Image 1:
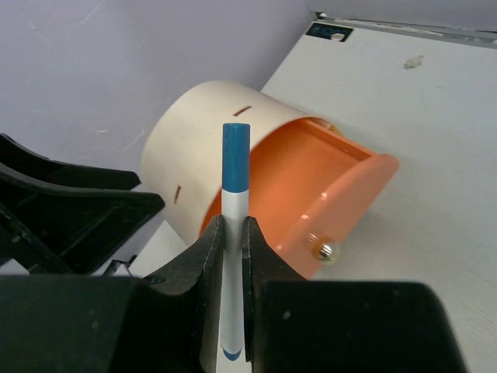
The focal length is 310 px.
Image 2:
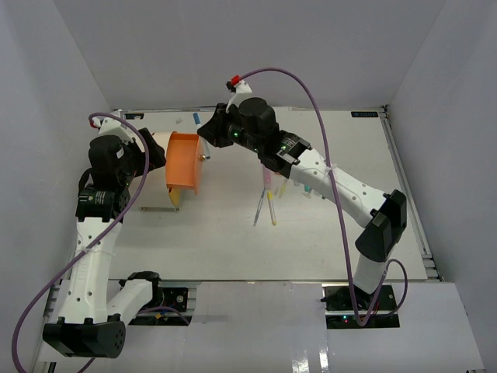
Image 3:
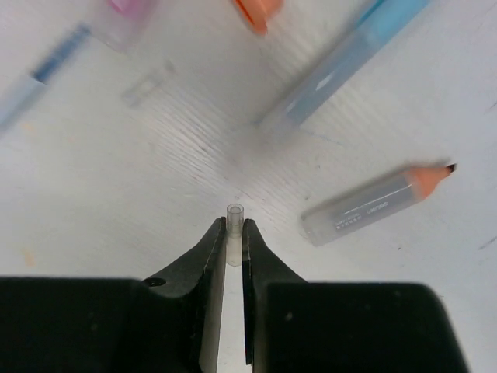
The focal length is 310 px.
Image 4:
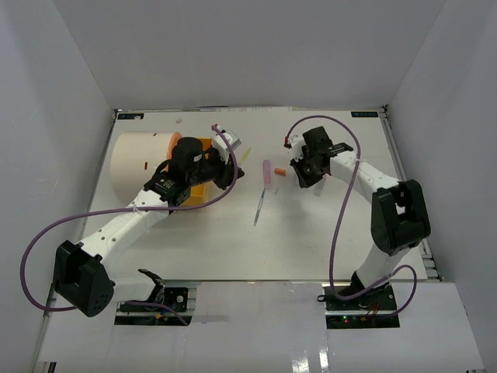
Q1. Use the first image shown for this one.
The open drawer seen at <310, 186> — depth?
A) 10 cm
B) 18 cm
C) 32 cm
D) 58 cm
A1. C

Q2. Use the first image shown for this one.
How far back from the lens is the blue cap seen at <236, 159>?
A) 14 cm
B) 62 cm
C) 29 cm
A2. A

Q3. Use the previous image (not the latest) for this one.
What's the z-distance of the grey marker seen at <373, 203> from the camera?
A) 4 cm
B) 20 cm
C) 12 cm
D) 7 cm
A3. B

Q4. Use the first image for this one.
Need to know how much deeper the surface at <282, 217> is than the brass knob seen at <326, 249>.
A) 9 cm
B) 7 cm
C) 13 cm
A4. B

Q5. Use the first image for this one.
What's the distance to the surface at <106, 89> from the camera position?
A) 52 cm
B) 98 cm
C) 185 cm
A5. A

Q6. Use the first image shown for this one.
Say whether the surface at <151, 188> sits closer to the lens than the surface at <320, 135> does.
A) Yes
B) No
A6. B

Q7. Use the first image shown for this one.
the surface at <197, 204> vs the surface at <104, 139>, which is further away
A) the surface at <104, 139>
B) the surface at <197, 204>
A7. A

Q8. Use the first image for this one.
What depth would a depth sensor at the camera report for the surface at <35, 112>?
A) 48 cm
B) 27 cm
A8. A

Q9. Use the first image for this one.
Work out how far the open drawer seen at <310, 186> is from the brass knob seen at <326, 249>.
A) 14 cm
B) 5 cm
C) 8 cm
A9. C

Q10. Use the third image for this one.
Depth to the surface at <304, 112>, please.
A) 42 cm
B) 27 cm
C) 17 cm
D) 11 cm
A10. C

